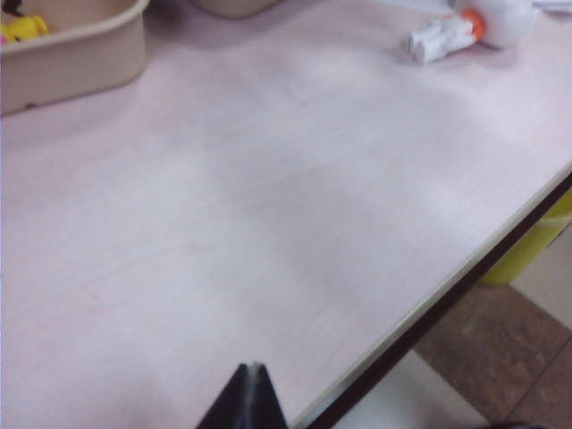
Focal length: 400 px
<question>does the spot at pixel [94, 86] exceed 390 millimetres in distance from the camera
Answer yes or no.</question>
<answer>no</answer>
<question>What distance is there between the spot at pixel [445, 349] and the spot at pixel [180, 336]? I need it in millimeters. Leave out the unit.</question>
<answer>859</answer>
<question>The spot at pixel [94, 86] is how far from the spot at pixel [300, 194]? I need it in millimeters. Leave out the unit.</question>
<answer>156</answer>
